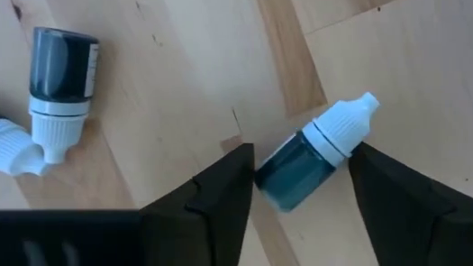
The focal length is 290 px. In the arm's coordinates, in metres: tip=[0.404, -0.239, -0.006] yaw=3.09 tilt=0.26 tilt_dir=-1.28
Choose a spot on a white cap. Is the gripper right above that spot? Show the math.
White cap: at (336, 131)
Spot straight below the gripper: (304, 157)
Gap right in the image ≈ 0.009 m
Gap up in the image ≈ 0.013 m
Image right, in the arm's axes = (cos(yaw), sin(yaw)) = (cos(3.09), sin(3.09)) = (-0.999, 0.052)
Image up, in the arm's axes = (-sin(yaw), cos(yaw)) = (-0.052, -0.999)
Move = gap right × image right + gap up × image up = 0.009 × (-0.999, 0.052) + 0.013 × (-0.052, -0.999) = (-0.010, -0.013) m
Target = tip + move = (0.404, -0.239) + (-0.010, -0.013) = (0.394, -0.252) m
Length of the move = √((-0.010)² + (-0.013)²) = 0.016 m
Lined up (within 0.02 m)? 0.016 < 0.02, so yes
